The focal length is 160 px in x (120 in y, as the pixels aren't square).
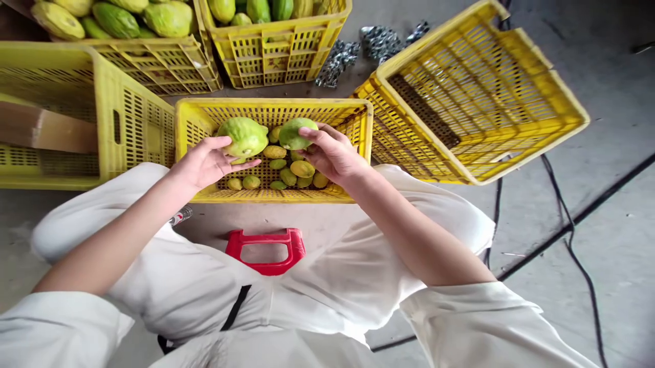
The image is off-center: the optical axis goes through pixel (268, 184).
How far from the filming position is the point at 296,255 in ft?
1.684

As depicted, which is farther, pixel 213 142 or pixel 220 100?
pixel 220 100

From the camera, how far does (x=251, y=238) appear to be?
62.1cm

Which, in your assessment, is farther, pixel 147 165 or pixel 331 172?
pixel 147 165

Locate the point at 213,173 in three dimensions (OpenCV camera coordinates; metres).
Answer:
(-0.084, -0.023, 0.244)

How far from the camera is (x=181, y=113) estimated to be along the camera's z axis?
0.400 m

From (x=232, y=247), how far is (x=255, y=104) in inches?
23.63

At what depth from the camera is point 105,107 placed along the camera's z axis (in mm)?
371

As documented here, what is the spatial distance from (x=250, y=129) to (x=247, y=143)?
22mm

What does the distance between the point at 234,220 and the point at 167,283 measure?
0.452m

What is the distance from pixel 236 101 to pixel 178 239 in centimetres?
43.9

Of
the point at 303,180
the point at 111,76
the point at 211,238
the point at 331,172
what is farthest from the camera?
the point at 211,238

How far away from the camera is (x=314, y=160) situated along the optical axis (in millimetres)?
258

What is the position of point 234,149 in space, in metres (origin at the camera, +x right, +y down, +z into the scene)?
(-0.043, -0.060, 0.207)

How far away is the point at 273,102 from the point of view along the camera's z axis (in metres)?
0.396

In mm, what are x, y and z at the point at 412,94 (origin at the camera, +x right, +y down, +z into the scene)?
(567, -470, 625)

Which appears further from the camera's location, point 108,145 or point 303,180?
point 303,180

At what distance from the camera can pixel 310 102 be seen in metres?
0.387

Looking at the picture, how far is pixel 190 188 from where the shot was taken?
0.225 metres

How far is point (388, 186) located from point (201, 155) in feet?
0.782

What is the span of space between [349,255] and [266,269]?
281 mm

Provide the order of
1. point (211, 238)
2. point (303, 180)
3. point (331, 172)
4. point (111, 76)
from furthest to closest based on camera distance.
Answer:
point (211, 238)
point (303, 180)
point (111, 76)
point (331, 172)

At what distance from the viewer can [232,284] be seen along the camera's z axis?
0.323m
